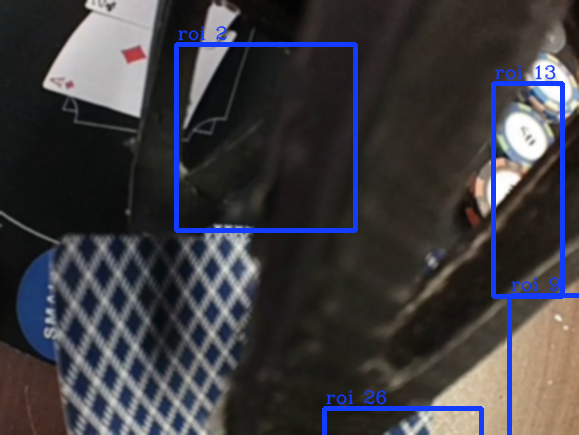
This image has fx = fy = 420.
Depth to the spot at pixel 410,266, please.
2.7 centimetres
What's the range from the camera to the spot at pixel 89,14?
19.7 centimetres
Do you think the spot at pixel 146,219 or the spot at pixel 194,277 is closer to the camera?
The spot at pixel 194,277
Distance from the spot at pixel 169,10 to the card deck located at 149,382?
7.4 centimetres
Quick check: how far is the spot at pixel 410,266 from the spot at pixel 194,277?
3.2 centimetres
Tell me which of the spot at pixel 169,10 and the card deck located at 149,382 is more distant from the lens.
The spot at pixel 169,10
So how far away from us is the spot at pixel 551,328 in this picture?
17.2 centimetres
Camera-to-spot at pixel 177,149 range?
9.1 centimetres
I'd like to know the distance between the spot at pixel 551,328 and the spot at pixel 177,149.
18.6 centimetres
